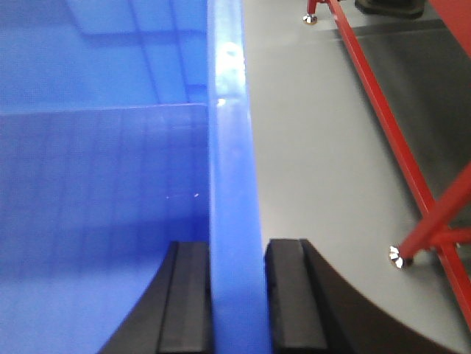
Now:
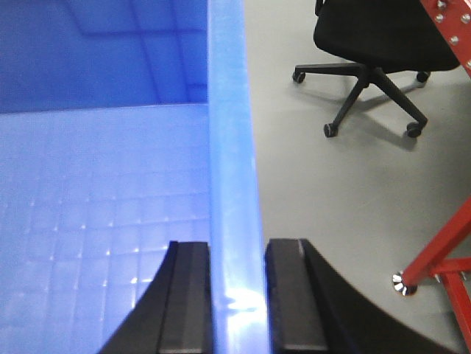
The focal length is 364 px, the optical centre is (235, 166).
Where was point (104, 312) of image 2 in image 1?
[104, 312]
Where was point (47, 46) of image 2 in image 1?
[46, 45]
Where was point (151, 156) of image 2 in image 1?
[150, 156]
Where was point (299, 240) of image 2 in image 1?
on the gripper
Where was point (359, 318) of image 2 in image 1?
on the gripper
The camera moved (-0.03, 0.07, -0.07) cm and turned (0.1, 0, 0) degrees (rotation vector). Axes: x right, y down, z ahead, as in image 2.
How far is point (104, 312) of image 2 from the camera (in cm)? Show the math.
Same point in image 1: (104, 312)
Lens distortion: small
Without the rotation = (104, 312) rotated by (-0.1, 0, 0) degrees = (104, 313)
Shift in y = 313 - 312 = 1 px, too small to triangulate
Depth ≈ 24.6 cm
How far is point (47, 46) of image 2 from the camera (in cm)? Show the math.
Same point in image 1: (46, 45)
Lens distortion: small
Without the rotation = (46, 45) rotated by (-0.1, 0, 0) degrees = (46, 46)
Shift in x = 46 - 47 = -1 px, too small to triangulate
Depth ≈ 28.7 cm
